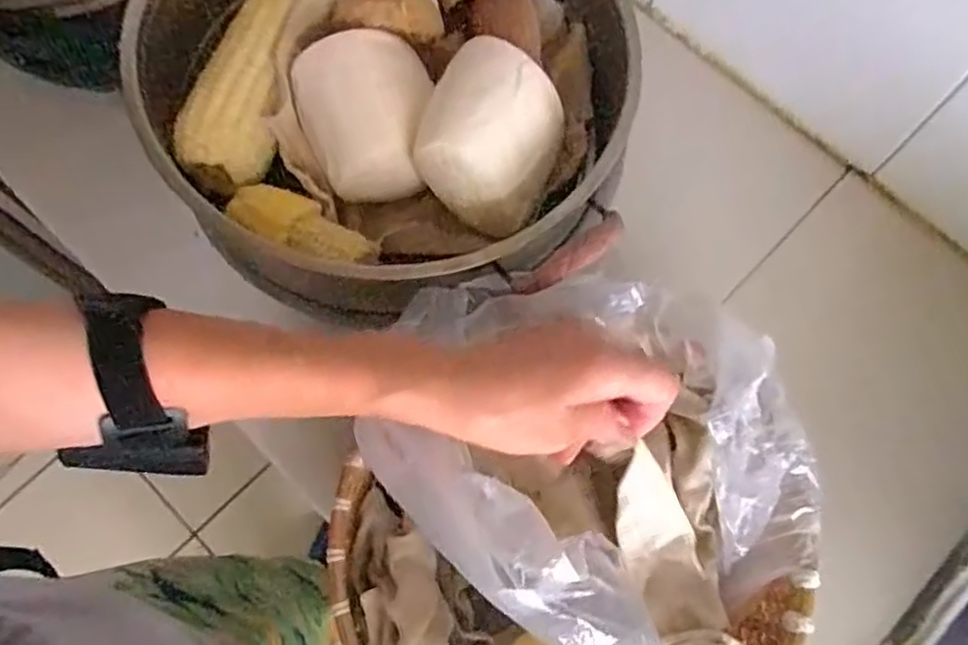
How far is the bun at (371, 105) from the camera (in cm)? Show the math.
Edges: (362, 29), (362, 203)
True size ≈ 11.6 cm
Size in pixels = 203 - 29 = 174 px
Focal length ≈ 680 px
Distance from the camera = focal length × true size / size in pixels = 680 × 11.6 / 174 = 45.3 cm
